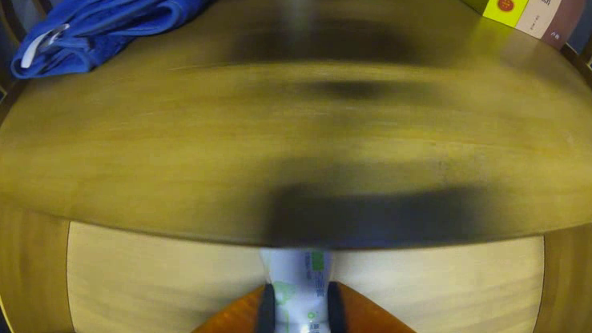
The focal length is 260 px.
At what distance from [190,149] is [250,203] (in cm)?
3.3

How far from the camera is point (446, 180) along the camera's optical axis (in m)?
0.077

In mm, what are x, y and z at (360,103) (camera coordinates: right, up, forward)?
(24, 27, 93)

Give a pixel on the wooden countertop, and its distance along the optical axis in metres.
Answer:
(311,128), 0.089 metres

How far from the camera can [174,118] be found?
0.095m

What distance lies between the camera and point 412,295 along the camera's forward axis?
6.04 inches

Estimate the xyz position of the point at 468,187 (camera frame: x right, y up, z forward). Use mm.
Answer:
(58, -7, 75)

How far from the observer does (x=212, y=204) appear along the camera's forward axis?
78 mm

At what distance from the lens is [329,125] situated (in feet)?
0.291

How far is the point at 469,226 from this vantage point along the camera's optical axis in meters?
0.069

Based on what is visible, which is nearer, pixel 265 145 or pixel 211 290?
pixel 265 145

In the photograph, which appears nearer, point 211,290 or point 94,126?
point 94,126

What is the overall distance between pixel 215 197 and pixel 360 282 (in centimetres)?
13.5

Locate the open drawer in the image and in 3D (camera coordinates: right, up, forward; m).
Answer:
[134,288], at (-0.138, -0.114, 0.168)

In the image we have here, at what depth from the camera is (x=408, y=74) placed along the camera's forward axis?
10.0 cm

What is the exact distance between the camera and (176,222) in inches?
3.00

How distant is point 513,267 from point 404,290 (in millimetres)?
111

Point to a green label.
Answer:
[299,304]

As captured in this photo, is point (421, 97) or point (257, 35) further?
point (257, 35)

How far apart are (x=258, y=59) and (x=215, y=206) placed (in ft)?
0.248
